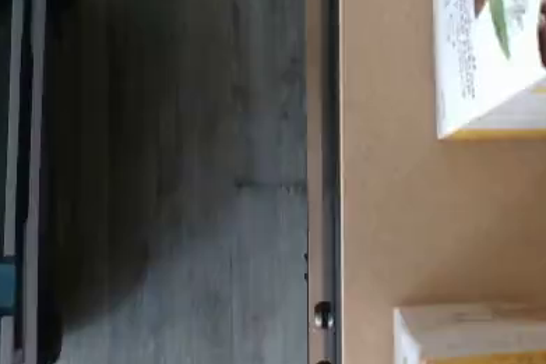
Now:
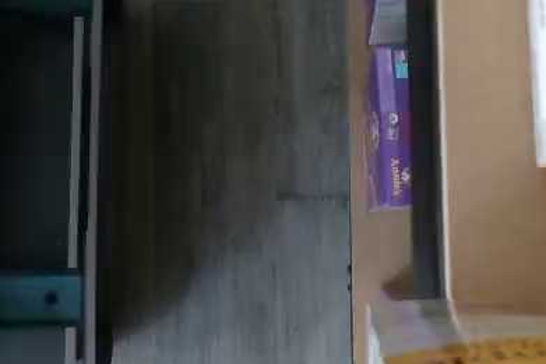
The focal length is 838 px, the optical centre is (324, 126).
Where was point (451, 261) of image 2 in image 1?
[347, 238]
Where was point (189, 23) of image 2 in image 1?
[145, 7]
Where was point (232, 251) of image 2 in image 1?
[188, 240]
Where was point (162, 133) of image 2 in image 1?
[117, 119]
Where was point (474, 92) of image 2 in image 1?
[373, 60]
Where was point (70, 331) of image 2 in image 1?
[7, 320]
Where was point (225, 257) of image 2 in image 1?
[181, 246]
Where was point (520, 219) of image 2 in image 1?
[419, 194]
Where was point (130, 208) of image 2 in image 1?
[83, 196]
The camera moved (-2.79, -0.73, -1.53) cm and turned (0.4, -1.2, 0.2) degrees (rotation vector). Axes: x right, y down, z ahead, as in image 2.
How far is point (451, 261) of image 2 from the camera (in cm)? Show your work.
Same point in image 1: (347, 238)
Lens distortion: small
With the camera's turn undone = (347, 238) rotated by (-0.4, 1.2, -0.2) degrees = (365, 244)
Shift in x = 365 - 451 = -86 px
Pixels from centre = 365 - 324 = 41 px
Depth = (focal length * move right - pixels from centre * move ahead) / shift = (838 * (-2.79) - 41 * (-1.53)) / (-86) = (-2338.02 - (-62.73)) / (-86) = -2275.29 / (-86) = 26.5 cm
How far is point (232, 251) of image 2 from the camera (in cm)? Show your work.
Same point in image 1: (188, 240)
Lens distortion: small
With the camera's turn undone = (188, 240) rotated by (-0.4, 1.2, -0.2) degrees = (206, 246)
Shift in x = 206 - 232 = -26 px
Pixels from centre = 206 - 324 = -118 px
Depth = (focal length * move right - pixels from centre * move ahead) / shift = (838 * (-2.79) - (-118) * (-1.53)) / (-26) = (-2338.02 - 180.54) / (-26) = -2518.56 / (-26) = 96.9 cm
